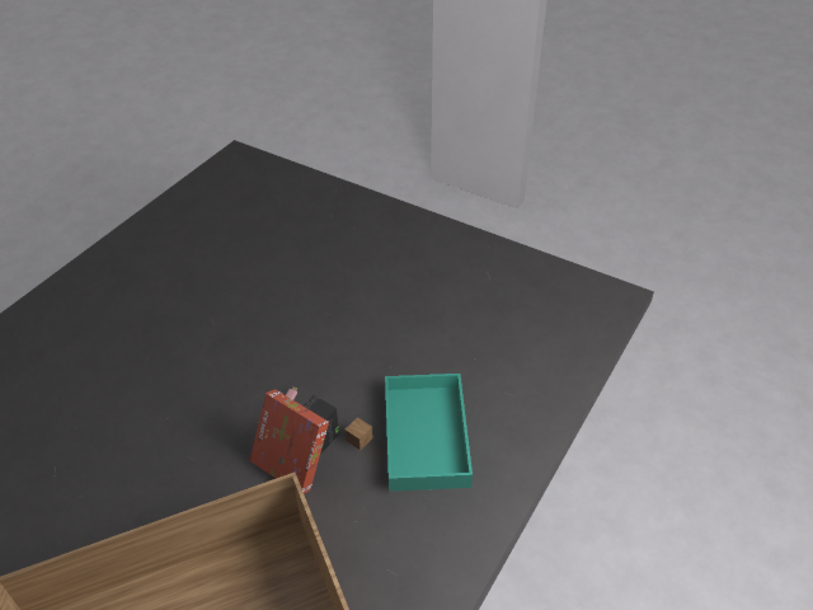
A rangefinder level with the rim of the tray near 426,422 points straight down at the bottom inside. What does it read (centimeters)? 3
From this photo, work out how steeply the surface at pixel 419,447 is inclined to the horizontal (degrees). 0
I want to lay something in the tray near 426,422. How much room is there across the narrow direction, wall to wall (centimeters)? 11
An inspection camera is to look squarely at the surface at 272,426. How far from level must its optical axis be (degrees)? 28
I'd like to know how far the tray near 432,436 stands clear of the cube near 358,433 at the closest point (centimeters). 2
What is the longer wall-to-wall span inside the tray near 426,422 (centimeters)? 17
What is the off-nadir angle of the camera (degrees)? 46
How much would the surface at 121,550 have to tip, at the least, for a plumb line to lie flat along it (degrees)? 0
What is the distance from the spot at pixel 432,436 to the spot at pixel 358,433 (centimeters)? 11
